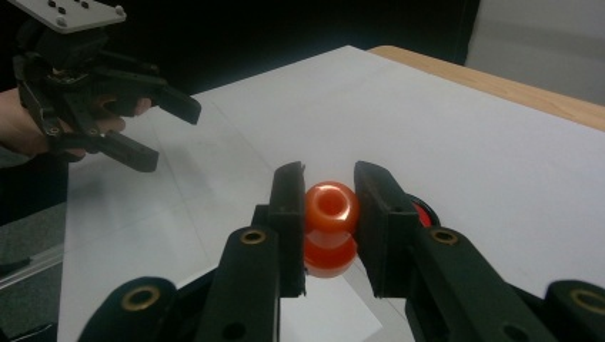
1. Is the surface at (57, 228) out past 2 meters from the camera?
No.
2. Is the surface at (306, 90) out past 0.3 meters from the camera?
Yes.
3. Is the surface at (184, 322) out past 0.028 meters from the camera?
Yes.
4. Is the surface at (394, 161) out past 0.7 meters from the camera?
No.
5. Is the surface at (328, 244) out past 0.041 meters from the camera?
Yes.
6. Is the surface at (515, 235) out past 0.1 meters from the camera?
Yes.
